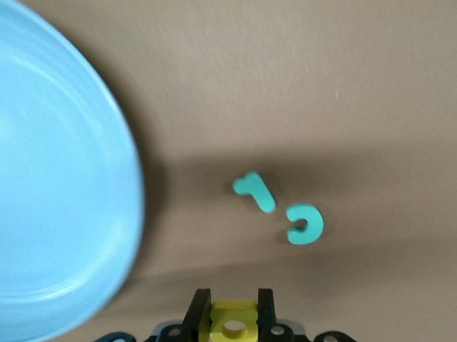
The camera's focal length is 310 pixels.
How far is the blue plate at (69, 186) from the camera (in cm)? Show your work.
Actual span ≈ 15.3 cm
Edges: (69, 42), (69, 329)
Span in the image = 329 − 42 = 287 px
Depth = focal length × actual span / span in the image = 310 × 15.3 / 287 = 16.5 cm
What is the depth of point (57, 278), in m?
0.185
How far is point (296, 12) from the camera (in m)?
0.161
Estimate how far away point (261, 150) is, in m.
0.178
